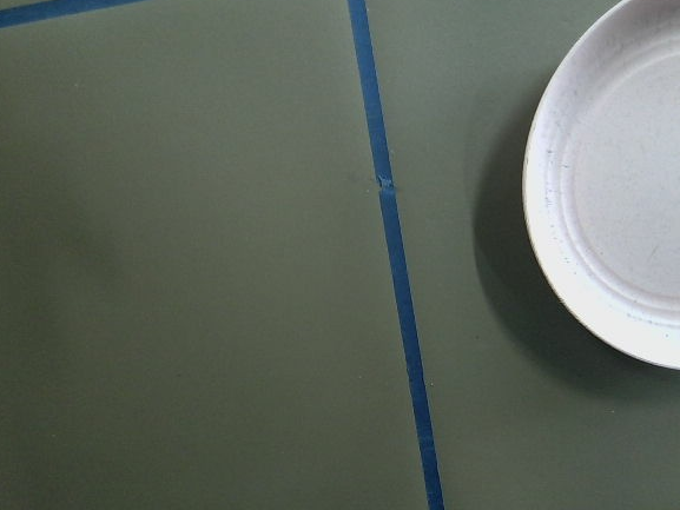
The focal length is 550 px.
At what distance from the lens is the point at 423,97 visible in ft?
1.086

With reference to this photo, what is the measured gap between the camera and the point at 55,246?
0.346 meters

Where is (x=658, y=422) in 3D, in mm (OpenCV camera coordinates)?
(208, 110, 351)

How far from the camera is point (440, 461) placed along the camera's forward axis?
35.6 cm

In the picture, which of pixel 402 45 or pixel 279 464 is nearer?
pixel 402 45

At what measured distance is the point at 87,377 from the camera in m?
0.355

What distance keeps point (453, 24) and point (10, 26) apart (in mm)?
264

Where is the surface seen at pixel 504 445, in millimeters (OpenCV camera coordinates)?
(108, 125, 354)

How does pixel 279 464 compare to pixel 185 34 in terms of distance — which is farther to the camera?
pixel 279 464

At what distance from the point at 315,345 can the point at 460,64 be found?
19.5 centimetres

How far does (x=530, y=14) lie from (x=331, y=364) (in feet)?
0.806

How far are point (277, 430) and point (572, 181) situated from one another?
0.797 ft

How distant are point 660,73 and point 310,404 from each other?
0.296 m

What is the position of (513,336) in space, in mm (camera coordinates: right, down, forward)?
(111, 52, 348)

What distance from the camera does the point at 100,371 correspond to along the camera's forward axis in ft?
1.164

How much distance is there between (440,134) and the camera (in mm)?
334

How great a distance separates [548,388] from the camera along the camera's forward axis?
0.350 metres

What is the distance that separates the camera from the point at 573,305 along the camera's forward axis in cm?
32.1

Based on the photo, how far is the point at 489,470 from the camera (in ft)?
1.168

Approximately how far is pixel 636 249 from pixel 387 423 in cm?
19.2

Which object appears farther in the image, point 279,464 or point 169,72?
point 279,464
